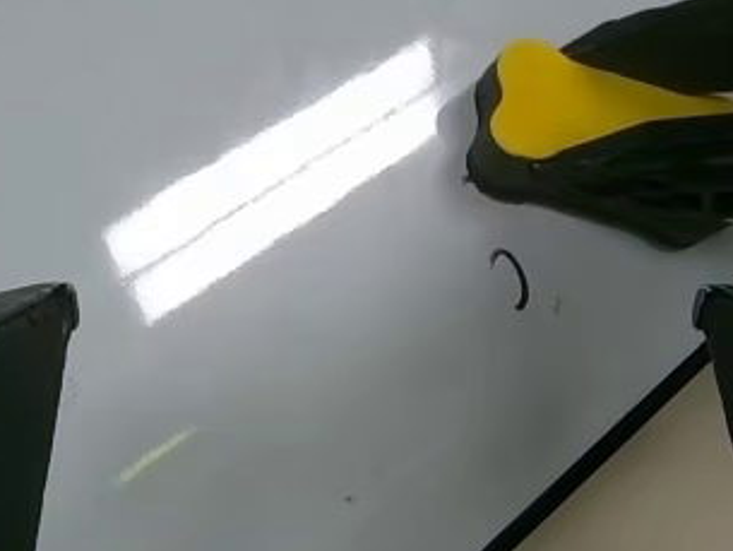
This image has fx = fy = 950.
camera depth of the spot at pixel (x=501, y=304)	22.2 cm
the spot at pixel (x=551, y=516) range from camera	22.1 cm
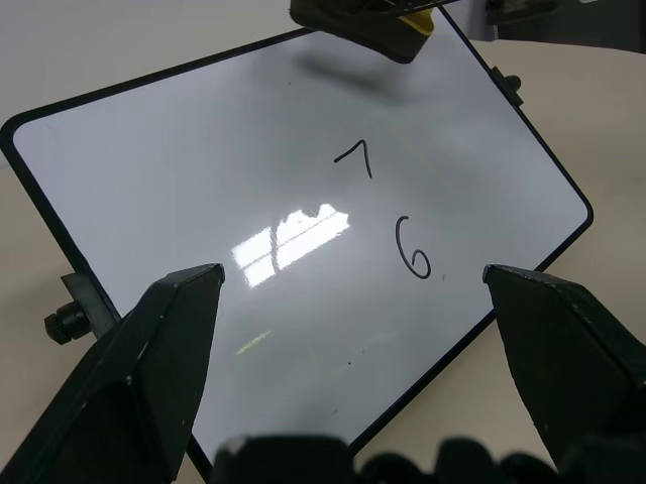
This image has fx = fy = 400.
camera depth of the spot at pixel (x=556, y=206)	24.8 cm
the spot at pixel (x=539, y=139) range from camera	25.8 cm
